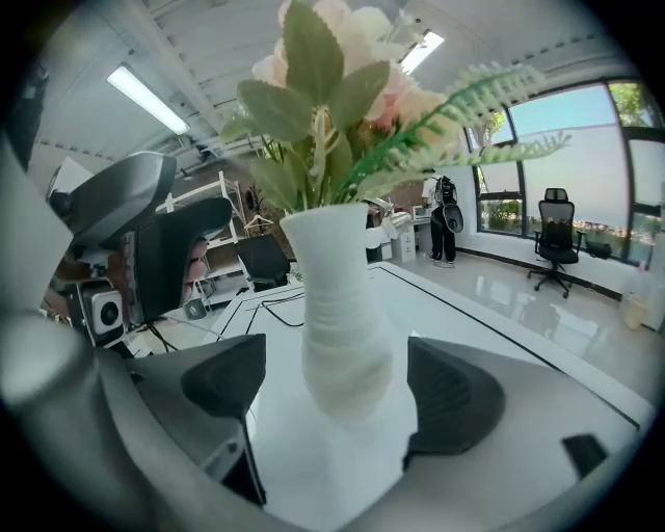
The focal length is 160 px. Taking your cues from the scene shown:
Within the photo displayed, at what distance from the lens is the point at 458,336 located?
0.20 meters

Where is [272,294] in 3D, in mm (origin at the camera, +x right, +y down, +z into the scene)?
(-226, 122, 542)

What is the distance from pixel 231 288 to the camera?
104.87 inches

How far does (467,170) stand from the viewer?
7.008ft

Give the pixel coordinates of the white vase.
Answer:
(342, 344)

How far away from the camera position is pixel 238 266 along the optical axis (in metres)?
2.34

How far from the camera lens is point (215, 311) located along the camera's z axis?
2250 mm

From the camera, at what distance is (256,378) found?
7.2cm

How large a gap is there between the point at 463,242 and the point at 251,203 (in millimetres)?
3941

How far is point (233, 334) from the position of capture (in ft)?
1.10

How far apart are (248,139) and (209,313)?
2930 mm

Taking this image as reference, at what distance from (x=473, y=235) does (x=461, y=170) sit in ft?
4.11

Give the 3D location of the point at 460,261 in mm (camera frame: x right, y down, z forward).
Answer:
(2175, 0, 2266)

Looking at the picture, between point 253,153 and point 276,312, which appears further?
point 253,153

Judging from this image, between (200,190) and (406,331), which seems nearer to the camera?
(406,331)

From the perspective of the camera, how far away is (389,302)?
13.89 inches

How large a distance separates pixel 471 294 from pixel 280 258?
224.2 cm

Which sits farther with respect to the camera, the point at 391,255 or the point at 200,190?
the point at 391,255
